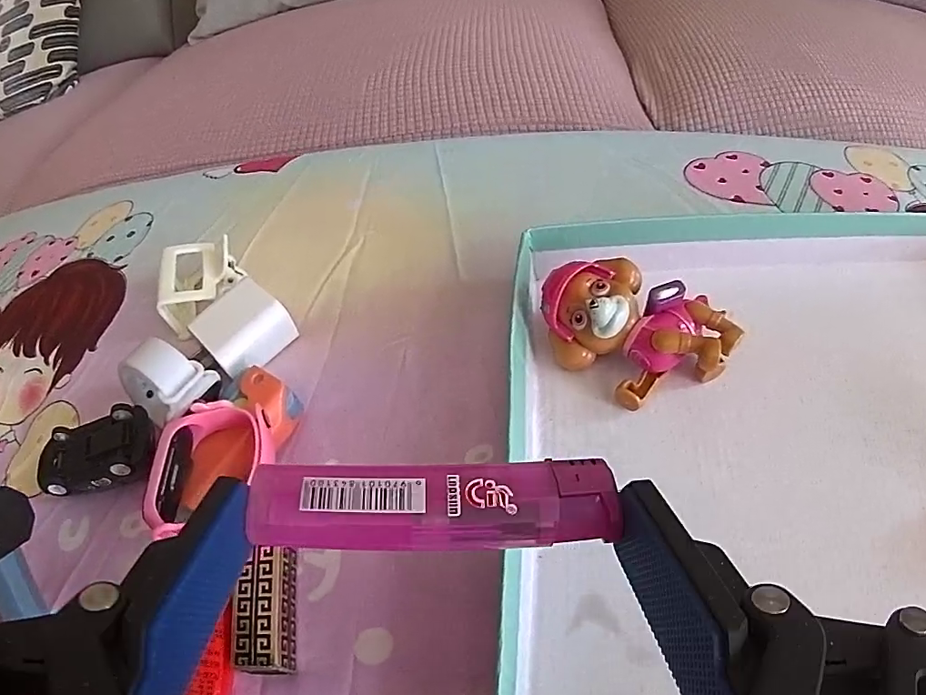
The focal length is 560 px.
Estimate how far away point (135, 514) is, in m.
0.228
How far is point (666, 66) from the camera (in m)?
0.457
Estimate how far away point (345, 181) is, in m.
0.363
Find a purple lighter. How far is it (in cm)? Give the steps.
Position in the image: (501, 506)
Opposite edges: (433, 466), (434, 550)
Span in the image = √((434 − 433)² + (550 − 466)²) = 84 px
Actual span ≈ 1.8 cm
Distance from the camera = focal length × actual span ÷ span in the image = 560 × 1.8 ÷ 84 = 12.0 cm
